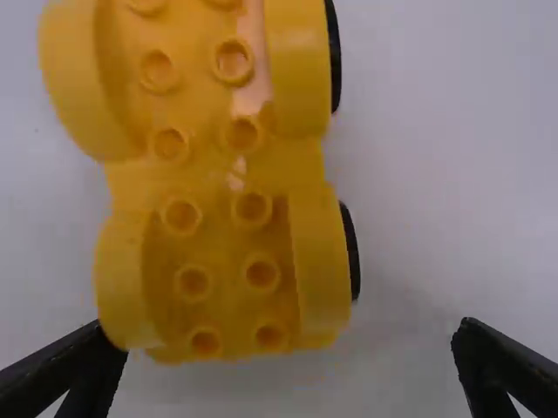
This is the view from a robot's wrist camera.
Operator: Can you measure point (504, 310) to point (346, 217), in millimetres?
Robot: Roughly 70mm in a straight line.
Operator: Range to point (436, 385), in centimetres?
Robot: Looks like 11.2cm.
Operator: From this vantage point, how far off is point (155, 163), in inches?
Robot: Somewhere near 3.0in.
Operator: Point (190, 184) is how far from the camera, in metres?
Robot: Estimated at 0.078m.
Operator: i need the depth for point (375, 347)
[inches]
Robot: Approximately 4.3in.
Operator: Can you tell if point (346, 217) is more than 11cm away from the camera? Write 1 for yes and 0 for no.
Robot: 0
